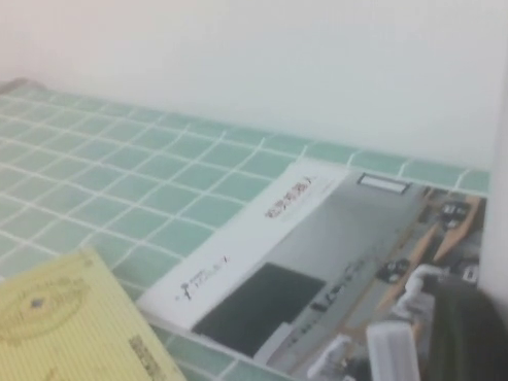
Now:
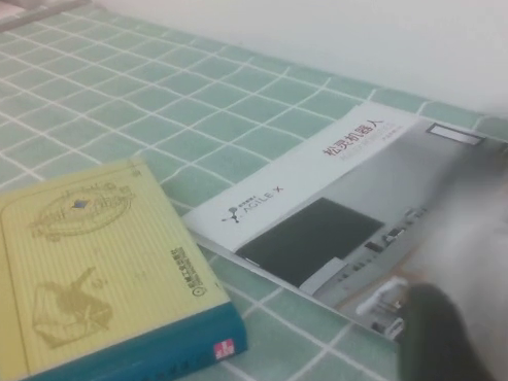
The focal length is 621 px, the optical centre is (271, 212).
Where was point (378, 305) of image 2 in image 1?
[327, 365]
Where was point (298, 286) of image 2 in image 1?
[252, 356]
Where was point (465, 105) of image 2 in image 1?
[390, 152]
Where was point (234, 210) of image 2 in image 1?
[186, 286]
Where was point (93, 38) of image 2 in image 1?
[33, 120]
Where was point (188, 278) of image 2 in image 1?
[147, 366]
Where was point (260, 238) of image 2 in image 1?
[212, 311]
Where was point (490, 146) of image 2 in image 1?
[416, 191]
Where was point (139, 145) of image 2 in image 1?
[89, 229]
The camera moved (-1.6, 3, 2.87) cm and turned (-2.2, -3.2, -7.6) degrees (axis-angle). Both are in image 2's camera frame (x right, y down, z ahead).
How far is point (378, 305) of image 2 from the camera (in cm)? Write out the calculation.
Same point in image 1: (327, 365)
Lens distortion: small
Without the rotation = (327, 365) rotated by (2.2, 3.2, 7.6) degrees = (342, 349)
Disparity in y = 349 - 305 = 44 px
Pixels from centre = 349 - 212 = 137 px
Depth = (focal length * move down - pixels from centre * move ahead) / disparity = (621 * 3 - 137 * 2.87) / 44 = (1863 - 393.19) / 44 = 1469.81 / 44 = 33.4 cm
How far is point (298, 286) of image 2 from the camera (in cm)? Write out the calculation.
Same point in image 1: (252, 356)
Lens distortion: small
Without the rotation = (252, 356) rotated by (2.2, 3.2, 7.6) degrees = (269, 330)
Disparity in y = 330 - 286 = 44 px
Pixels from centre = 330 - 212 = 118 px
Depth = (focal length * move down - pixels from centre * move ahead) / disparity = (621 * 3 - 118 * 2.87) / 44 = (1863 - 338.66) / 44 = 1524.34 / 44 = 34.6 cm
